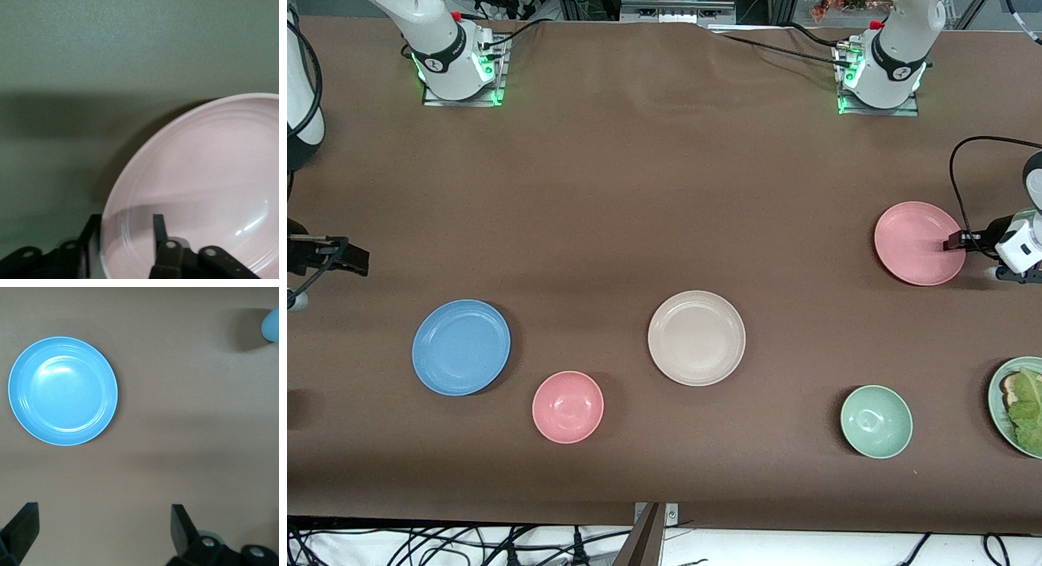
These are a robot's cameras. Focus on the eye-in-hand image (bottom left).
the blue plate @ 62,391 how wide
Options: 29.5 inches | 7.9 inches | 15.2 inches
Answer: 7.9 inches
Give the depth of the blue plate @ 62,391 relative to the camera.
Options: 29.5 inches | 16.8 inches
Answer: 16.8 inches
